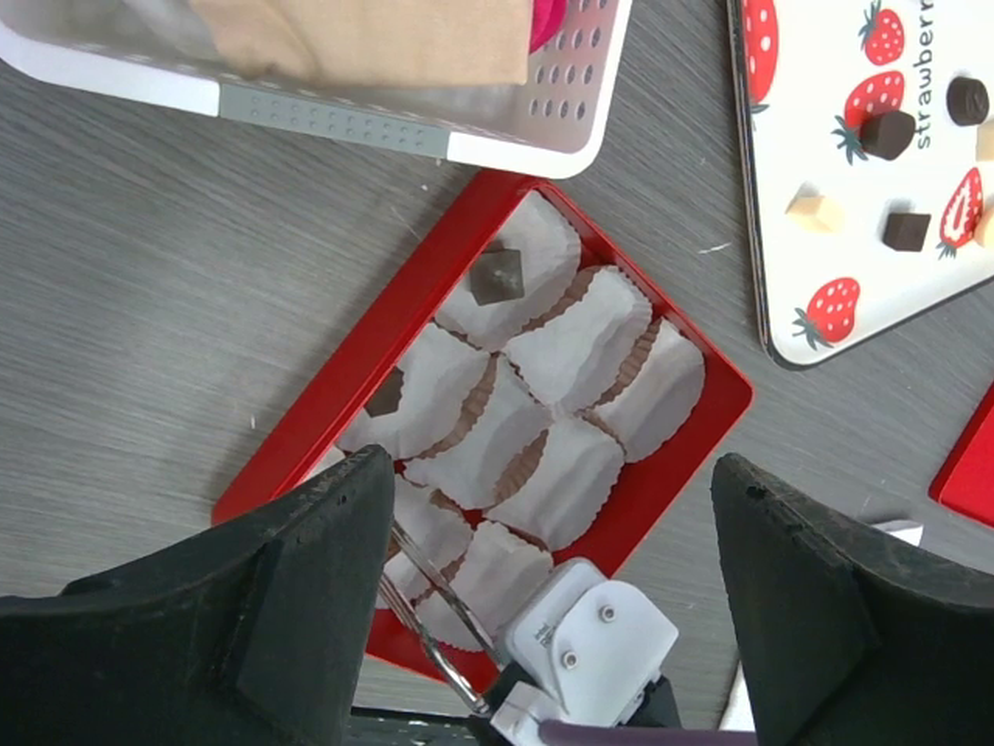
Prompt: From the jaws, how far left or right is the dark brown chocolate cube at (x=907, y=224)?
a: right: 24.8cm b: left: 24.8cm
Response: a: right: 24.8cm

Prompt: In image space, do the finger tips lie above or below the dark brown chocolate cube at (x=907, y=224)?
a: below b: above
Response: a: below

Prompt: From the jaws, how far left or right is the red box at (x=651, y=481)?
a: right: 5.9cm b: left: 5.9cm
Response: a: right: 5.9cm

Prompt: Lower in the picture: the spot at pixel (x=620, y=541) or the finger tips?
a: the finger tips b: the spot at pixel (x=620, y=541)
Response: b: the spot at pixel (x=620, y=541)

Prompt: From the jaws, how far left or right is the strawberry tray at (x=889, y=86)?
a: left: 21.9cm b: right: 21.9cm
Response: b: right: 21.9cm

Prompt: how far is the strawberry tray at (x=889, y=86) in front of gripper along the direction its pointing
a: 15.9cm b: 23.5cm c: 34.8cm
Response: c: 34.8cm

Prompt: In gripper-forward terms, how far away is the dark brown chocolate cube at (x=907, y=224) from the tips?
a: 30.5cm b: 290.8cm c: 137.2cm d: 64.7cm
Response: a: 30.5cm

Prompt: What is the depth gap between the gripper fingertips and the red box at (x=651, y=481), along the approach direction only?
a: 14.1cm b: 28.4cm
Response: a: 14.1cm

